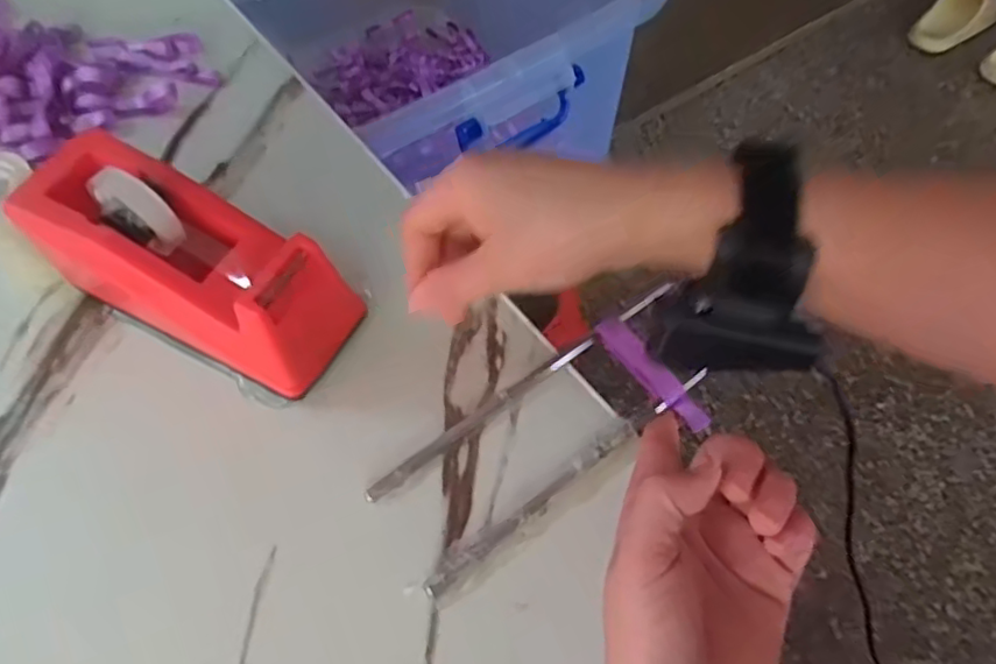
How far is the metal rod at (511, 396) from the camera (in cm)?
34.9
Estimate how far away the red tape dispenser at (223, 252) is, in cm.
34.3
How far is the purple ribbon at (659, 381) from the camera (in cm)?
34.7
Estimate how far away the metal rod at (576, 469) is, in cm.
32.4
